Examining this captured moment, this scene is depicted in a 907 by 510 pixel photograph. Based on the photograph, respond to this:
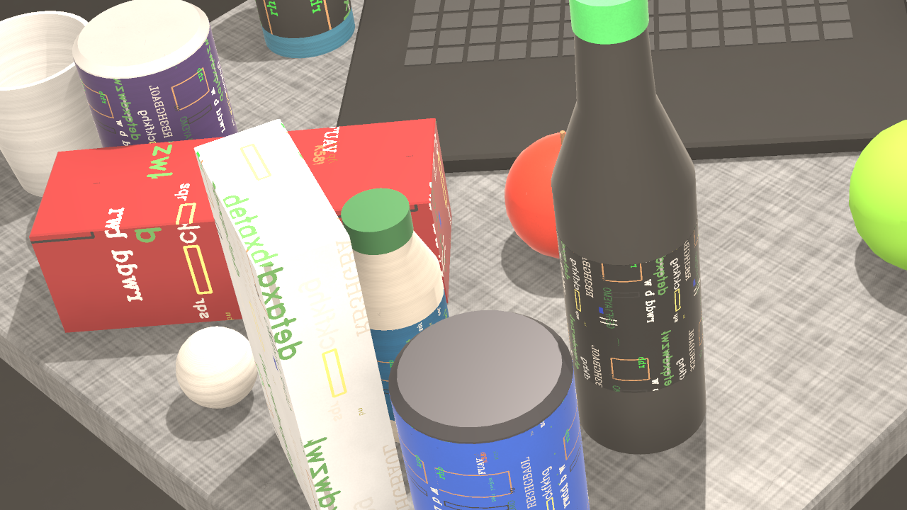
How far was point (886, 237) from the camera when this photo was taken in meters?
0.810

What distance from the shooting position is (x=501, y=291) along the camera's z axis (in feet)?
2.855

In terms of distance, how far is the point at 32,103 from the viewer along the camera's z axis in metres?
0.928

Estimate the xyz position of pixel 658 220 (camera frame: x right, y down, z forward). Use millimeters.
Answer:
(83, -14, 687)

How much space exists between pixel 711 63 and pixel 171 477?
39.4 cm

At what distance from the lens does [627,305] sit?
2.342ft

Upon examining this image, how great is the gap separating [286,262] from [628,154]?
14.3 centimetres

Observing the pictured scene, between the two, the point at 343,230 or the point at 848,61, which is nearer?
the point at 343,230

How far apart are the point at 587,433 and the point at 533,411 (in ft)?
0.462

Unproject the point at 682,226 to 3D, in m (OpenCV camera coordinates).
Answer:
(0.094, -0.012, 0.698)

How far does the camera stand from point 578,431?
686mm

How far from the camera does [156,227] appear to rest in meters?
0.840

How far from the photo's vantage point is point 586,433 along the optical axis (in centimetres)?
78.7

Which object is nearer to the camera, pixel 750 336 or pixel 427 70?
pixel 750 336

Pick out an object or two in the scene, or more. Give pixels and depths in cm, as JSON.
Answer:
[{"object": "bottle", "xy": [628, 242], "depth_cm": 69.1}, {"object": "cup", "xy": [44, 103], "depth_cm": 93.1}]

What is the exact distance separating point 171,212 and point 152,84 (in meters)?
0.077

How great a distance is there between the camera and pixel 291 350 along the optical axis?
26.30 inches

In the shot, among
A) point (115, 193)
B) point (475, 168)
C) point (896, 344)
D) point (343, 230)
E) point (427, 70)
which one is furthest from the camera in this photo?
point (427, 70)
